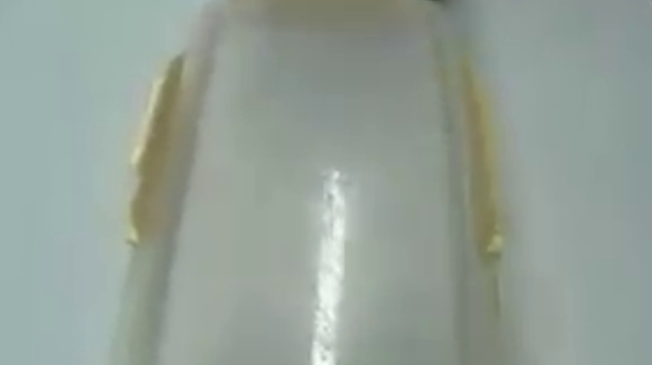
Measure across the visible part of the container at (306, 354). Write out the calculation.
Real size ≈ 11.7 cm
Edges: (132, 250), (495, 256)
Size in the image = √((495 - 132)² + (256 - 250)²) = 363 px
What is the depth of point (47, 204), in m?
0.16
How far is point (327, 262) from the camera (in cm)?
14.8
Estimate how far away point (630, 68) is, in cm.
18.3
